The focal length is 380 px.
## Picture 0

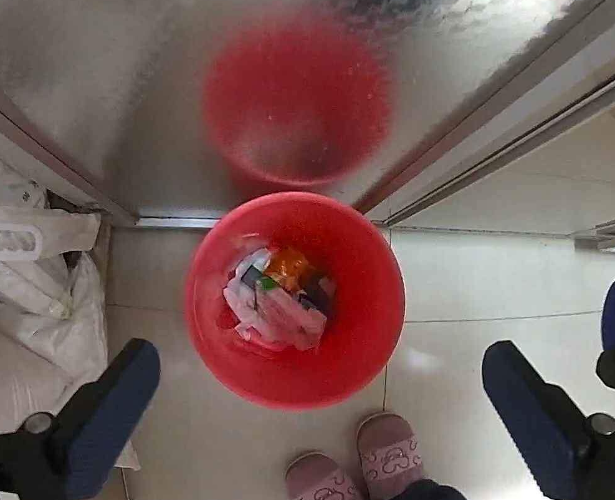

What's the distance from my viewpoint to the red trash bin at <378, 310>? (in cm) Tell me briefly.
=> 43.0 cm.
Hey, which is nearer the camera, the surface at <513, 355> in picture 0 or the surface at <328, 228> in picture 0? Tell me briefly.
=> Closer: the surface at <513, 355> in picture 0
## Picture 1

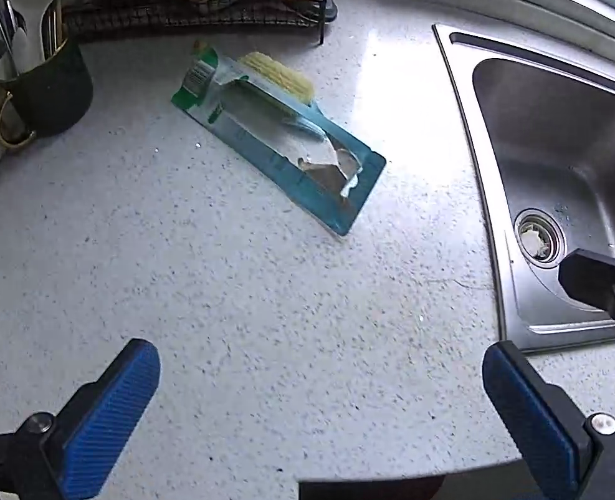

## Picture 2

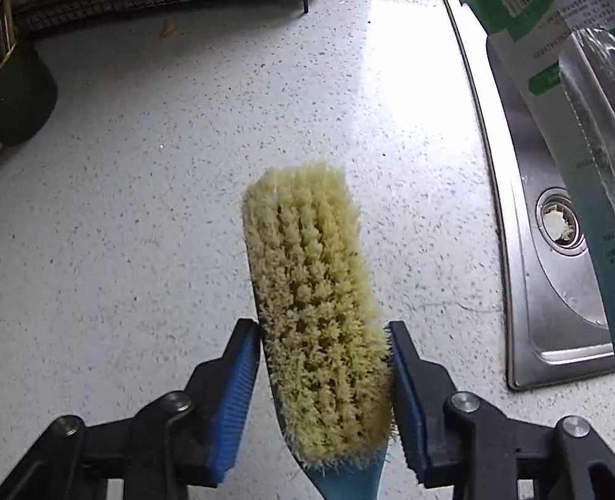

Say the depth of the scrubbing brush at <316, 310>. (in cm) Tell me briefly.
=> The depth is 10.2 cm.
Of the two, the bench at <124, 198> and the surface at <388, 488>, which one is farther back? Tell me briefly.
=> The bench at <124, 198> lies farther out.
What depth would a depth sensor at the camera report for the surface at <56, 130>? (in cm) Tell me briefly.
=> That's 28.8 cm.
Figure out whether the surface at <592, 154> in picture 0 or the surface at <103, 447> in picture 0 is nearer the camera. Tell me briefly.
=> Closer: the surface at <103, 447> in picture 0
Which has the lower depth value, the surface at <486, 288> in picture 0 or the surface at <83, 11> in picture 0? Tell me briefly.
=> The surface at <83, 11> in picture 0 is nearer the lens.
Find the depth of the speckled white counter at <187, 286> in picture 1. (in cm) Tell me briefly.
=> I'd estimate 26.5 cm.
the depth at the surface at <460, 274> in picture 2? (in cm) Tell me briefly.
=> Depth: 24.3 cm.
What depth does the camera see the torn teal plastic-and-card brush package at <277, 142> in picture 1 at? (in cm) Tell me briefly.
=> It's roughly 30.0 cm from the lens.
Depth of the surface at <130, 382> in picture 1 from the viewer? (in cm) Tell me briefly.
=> Roughly 9.1 cm.
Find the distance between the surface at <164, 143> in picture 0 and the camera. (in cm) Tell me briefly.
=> Around 25.9 cm.
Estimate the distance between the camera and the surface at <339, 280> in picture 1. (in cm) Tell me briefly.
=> Approximately 27.3 cm.
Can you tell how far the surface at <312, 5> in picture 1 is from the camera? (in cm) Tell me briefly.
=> Around 34.6 cm.
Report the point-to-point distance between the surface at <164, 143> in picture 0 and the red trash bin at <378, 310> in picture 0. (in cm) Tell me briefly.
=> Approximately 29.3 cm.
